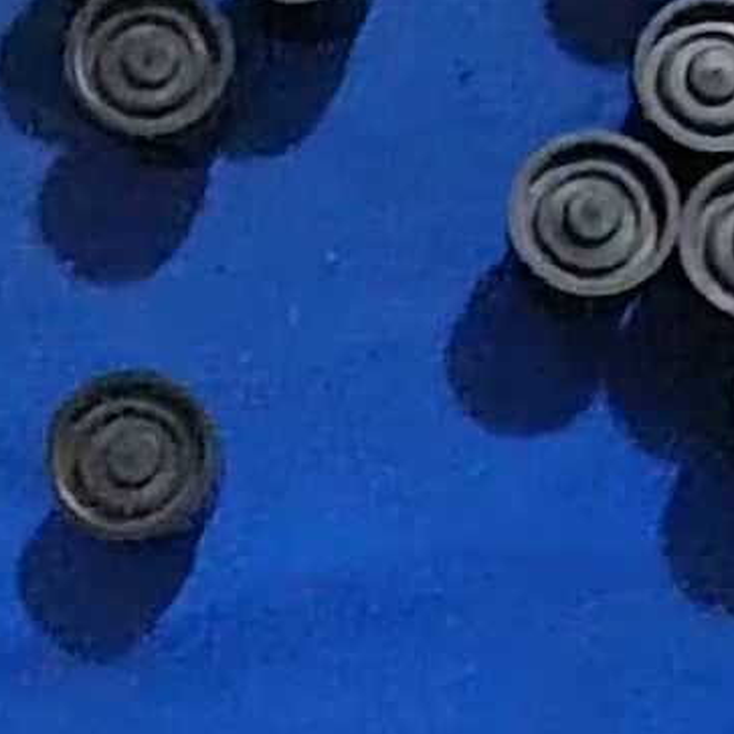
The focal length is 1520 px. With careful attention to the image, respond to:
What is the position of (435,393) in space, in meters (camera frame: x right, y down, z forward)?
(0.016, 0.006, 0.350)

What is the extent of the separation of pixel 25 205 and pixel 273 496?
3.56 inches

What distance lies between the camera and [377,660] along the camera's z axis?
340mm

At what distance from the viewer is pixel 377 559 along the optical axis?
0.34 m

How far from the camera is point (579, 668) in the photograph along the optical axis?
13.32 inches

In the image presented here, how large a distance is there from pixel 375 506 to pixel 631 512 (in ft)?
0.19

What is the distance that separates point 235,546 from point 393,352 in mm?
57

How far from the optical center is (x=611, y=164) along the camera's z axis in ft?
1.07

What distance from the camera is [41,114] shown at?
0.36 m

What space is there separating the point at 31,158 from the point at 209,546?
0.332ft

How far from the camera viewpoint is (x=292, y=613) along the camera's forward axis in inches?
13.44

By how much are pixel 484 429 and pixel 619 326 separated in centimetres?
3.9

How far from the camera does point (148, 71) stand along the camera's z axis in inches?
13.24

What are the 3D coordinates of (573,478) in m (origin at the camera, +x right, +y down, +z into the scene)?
(0.047, 0.025, 0.347)

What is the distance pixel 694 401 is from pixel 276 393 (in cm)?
9.6

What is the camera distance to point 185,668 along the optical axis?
0.34m

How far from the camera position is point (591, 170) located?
32.7 cm

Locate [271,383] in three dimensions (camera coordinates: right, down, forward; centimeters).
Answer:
(-2.2, 0.4, 35.1)
